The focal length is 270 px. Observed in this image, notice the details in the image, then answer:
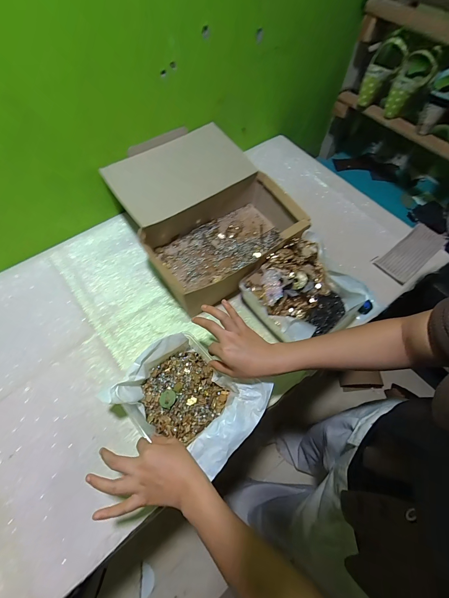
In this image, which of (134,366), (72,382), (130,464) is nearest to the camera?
(130,464)

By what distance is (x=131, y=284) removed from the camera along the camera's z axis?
2.032 feet

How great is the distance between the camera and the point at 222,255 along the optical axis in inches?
25.76

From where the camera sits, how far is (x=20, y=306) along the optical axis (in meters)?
0.578

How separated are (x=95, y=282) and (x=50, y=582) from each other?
1.665 feet

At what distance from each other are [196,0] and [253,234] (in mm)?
499

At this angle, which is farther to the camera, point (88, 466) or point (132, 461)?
point (88, 466)

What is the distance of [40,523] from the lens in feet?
1.383

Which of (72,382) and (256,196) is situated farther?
(256,196)

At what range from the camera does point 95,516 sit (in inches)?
12.91

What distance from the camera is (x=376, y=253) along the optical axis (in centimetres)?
67.1

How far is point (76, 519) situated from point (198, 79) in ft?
3.934

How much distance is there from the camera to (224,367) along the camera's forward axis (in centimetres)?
43.2

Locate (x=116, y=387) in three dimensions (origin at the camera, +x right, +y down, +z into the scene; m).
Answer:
(-0.175, 0.144, 0.436)

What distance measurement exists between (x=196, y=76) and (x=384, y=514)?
3.814 ft

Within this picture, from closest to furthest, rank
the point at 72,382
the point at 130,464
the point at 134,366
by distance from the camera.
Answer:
the point at 130,464
the point at 134,366
the point at 72,382

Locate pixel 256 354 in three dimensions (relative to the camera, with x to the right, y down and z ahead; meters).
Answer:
(0.049, 0.083, 0.405)

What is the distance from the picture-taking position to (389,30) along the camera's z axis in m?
0.647

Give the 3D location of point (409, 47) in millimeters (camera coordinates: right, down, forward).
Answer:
(449, -609, 651)

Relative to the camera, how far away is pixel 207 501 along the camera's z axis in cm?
32.9

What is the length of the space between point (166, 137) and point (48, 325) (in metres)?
0.504

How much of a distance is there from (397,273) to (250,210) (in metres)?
0.390

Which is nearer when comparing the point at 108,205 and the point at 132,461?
the point at 132,461
